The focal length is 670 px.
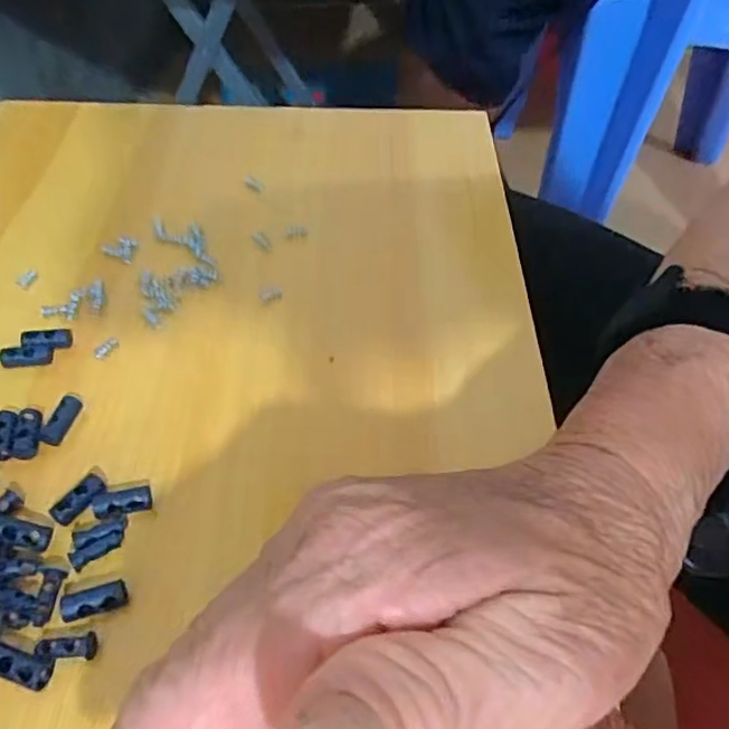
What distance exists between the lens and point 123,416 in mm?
252

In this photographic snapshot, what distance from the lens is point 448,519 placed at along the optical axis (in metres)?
0.13

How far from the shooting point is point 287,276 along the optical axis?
0.30m

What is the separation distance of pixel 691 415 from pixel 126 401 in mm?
194

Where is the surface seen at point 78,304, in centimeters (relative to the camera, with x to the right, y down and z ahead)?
(-12.3, -2.6, 28.8)

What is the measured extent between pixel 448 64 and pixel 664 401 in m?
0.74

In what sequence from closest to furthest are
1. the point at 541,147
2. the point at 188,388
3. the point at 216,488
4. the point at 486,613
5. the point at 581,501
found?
the point at 486,613
the point at 581,501
the point at 216,488
the point at 188,388
the point at 541,147

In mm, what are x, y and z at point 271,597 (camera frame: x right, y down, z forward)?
(-17, 41, 119)

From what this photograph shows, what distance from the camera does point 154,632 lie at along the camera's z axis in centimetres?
20.1

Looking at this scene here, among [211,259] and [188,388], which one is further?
[211,259]

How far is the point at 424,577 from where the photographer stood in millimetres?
118

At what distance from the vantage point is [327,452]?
24.4 centimetres

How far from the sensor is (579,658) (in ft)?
0.39

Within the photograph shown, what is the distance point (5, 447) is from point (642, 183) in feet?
3.94

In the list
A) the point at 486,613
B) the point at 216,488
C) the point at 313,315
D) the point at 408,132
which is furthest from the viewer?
the point at 408,132

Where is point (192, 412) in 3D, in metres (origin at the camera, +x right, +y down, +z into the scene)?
(-0.064, 0.018, 0.251)

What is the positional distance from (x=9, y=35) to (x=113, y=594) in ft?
2.75

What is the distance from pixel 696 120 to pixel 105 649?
4.099 feet

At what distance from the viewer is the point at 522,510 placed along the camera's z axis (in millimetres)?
133

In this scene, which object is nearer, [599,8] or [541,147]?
[599,8]

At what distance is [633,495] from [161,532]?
0.481 feet

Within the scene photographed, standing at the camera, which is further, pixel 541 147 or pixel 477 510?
pixel 541 147

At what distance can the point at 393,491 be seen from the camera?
0.13m
